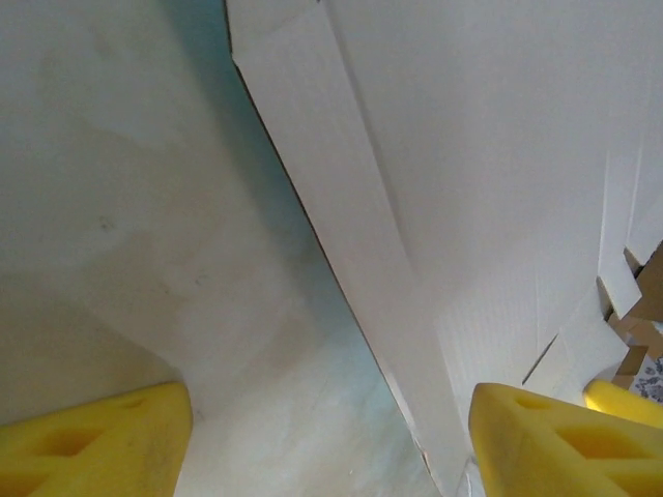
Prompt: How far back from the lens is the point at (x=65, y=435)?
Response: 71 mm

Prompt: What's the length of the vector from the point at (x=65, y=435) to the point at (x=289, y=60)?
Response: 79 mm

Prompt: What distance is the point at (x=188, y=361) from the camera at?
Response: 88 mm

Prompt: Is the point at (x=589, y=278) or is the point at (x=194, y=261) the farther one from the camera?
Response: the point at (x=589, y=278)

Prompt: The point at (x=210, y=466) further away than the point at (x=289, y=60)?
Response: yes

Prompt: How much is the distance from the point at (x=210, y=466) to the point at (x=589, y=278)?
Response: 234 mm

